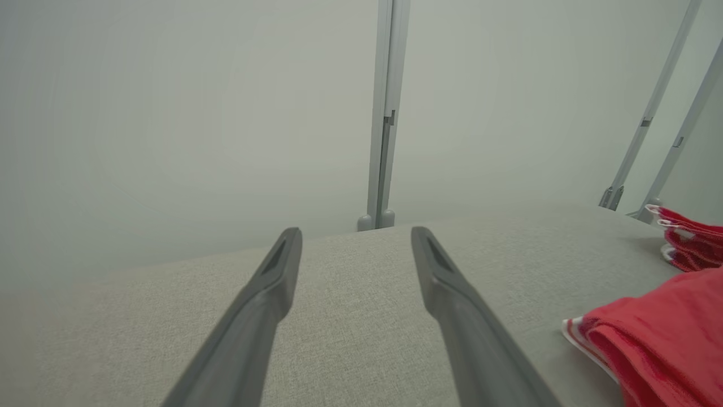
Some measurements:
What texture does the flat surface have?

It has a fine, speckled, fabric-like texture.

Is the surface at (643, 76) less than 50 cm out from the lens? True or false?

false

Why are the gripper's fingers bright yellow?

They're grey, not yellow.

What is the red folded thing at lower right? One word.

Cloth

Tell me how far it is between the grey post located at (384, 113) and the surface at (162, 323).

57.5 cm

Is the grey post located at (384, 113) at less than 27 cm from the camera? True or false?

false

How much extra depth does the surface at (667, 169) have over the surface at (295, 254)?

76.0 cm

